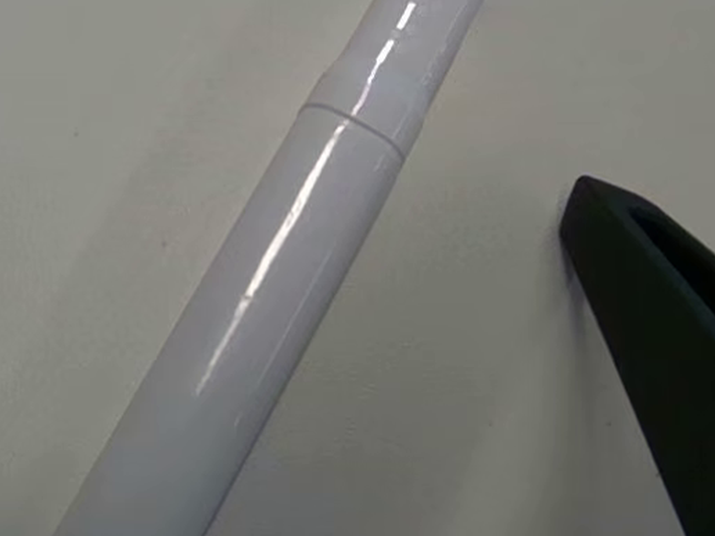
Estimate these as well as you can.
Report the depth value at the spot at 265,328. Answer: 126 mm.
The spot at 265,328 to the spot at 72,374, how far? Answer: 28 mm.
Has the spot at 96,154 got more than 69 mm of space between it and the camera? Answer: Yes.
distance the spot at 96,154 and the spot at 629,137 Answer: 82 mm.
Range to the spot at 629,137? Answer: 148 mm.
Give the depth of the spot at 341,65 relative to the camera. Answer: 140 mm.
